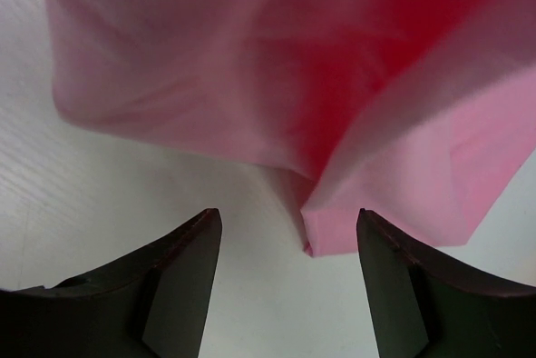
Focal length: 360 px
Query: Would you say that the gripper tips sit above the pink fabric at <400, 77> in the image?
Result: no
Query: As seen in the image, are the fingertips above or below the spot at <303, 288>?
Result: above
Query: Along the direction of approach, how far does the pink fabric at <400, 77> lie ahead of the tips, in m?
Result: ~0.117 m
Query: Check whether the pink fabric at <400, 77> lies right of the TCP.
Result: yes
